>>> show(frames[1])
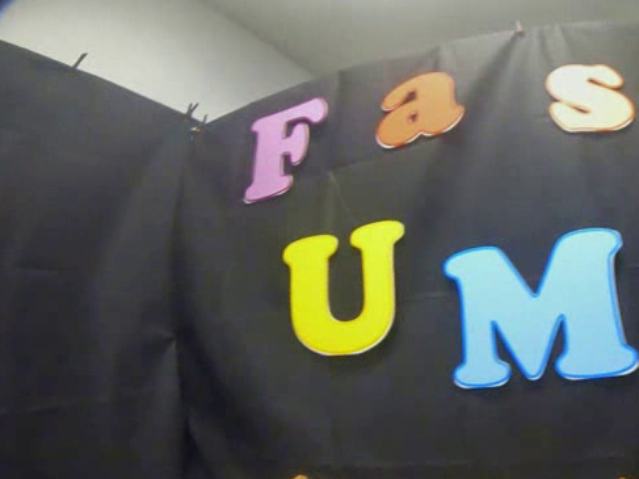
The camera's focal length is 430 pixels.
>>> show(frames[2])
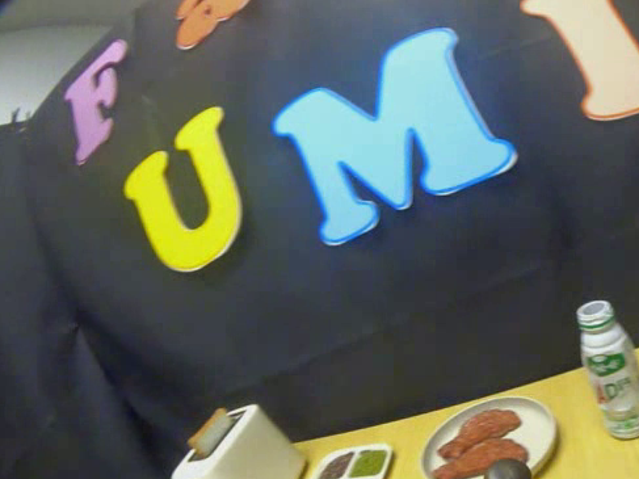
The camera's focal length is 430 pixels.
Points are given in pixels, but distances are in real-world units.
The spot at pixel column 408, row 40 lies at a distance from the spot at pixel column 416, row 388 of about 69.3 cm.
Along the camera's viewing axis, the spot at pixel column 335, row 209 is 73.1 cm out.
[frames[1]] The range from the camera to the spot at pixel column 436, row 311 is 80.9 cm.
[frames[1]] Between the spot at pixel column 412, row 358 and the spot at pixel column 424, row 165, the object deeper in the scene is the spot at pixel column 424, row 165.
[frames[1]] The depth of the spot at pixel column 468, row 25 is 197.6 cm.
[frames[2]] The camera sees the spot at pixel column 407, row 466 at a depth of 55.1 cm.
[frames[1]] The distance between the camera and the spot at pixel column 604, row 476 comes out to 51.8 cm.
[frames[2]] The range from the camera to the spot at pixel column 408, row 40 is 63.9 cm.
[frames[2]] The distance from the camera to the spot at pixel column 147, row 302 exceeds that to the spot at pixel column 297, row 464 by 25.2 cm.
